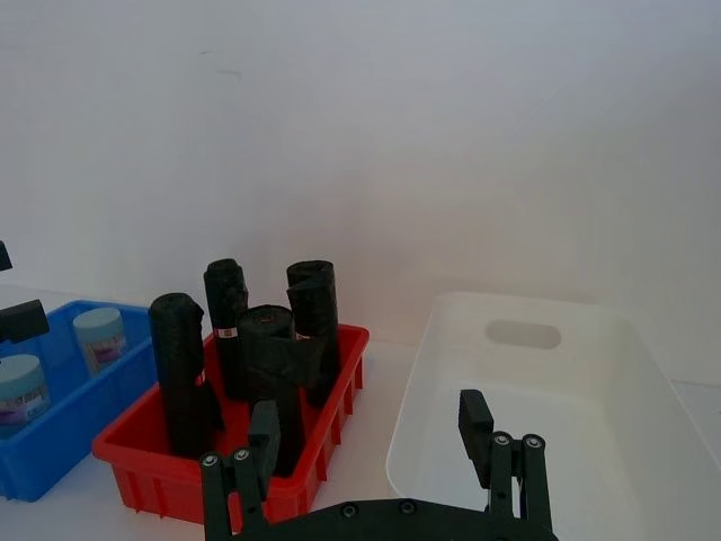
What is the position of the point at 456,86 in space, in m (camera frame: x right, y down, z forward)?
(0.106, -0.199, 0.477)

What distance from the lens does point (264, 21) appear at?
1.670 ft

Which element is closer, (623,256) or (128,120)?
(623,256)

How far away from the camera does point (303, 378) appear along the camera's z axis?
0.350 metres

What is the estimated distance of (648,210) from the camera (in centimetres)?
46.7

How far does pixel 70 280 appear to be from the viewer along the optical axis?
75.1 cm

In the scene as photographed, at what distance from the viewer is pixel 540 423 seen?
0.453 m

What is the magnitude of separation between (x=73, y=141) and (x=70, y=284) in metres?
0.252

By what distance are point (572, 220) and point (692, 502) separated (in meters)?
0.294

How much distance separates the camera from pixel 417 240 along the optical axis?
55.4 centimetres

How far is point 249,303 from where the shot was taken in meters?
0.664

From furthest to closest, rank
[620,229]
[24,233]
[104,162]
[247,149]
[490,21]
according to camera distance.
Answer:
[24,233]
[104,162]
[247,149]
[620,229]
[490,21]

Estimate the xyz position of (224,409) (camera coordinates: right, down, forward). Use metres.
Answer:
(-0.147, 0.152, 0.484)

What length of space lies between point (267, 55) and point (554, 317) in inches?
17.48

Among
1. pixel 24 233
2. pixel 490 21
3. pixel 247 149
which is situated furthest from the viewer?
pixel 24 233

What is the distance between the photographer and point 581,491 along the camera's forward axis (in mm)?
373

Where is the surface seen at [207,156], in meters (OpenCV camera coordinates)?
(-0.202, -0.154, 0.592)

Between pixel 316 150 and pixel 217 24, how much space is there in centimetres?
18.7

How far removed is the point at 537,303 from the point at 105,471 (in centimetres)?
46.1

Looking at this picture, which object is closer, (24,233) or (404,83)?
(404,83)

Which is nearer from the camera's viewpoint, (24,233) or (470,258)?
(470,258)

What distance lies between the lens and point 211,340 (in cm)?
48.9

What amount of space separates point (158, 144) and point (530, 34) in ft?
1.579
